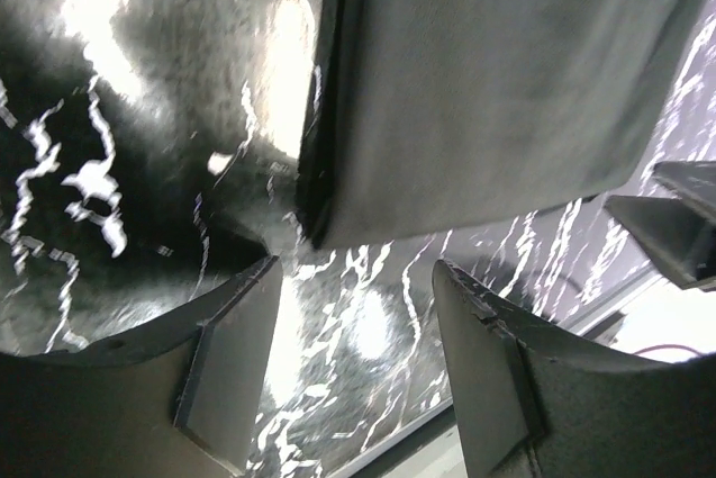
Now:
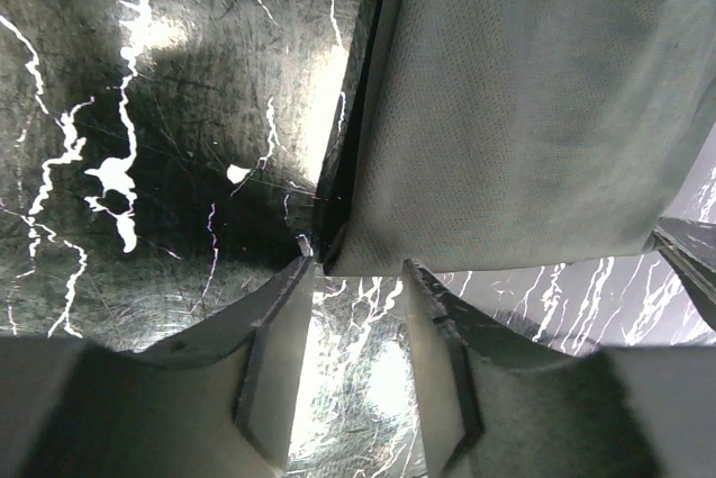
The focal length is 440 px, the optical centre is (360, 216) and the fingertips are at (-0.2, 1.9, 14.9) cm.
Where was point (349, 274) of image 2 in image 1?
[338, 246]
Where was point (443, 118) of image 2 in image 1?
[417, 87]
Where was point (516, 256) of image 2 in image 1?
[493, 211]
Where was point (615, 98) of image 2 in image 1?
[579, 47]
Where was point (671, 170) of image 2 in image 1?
[631, 109]
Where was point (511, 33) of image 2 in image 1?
out of view
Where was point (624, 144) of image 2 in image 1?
[588, 91]
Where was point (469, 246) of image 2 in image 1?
[449, 208]
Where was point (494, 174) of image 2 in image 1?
[468, 137]
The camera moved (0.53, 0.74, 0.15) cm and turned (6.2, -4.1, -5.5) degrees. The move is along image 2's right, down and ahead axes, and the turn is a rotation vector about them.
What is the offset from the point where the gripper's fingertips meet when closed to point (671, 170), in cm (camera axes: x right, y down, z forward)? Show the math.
Same point in image 1: (631, 109)
Lens distortion: small
Corrected for the turn = (631, 109) rotated by (-6.2, 4.1, 5.5) degrees = (678, 183)
Disparity in y = 183 − 170 = 13 px
Pixels from centre = 183 − 216 = -33 px
Depth = (focal length × move down − pixels from centre × move ahead) ÷ disparity = (440 × 0.74 − (-33) × 0.15) ÷ 13 = (325.6 − (-4.95)) ÷ 13 = 330.55 ÷ 13 = 25.4 cm
Right of the camera ≈ 18.2 cm
Down from the camera ≈ -2.7 cm
From the fingertips = (right, down, depth) − fingertips = (18.2, -2.7, 25.4) − (-0.2, 1.9, 14.9) = (18.4, -4.6, 10.5) cm
Would closing now pinch that exact spot? no
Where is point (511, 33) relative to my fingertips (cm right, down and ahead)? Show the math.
Same point in image 1: out of view, so can't triangulate
Estimated depth ≈ 15.0 cm
Right of the camera = (x − centre x) × depth ÷ focal length = (511 − 360) × 15.0 ÷ 440 = 5.1 cm
Down from the camera = (y − centre y) × depth ÷ focal length = (33 − 216) × 15.0 ÷ 440 = -6.2 cm
From the fingertips = (right, down, depth) − fingertips = (5.1, -6.2, 15.0) − (-0.2, 1.9, 14.9) = (5.3, -8.1, 0.1) cm
Would closing now pinch that exact spot? no
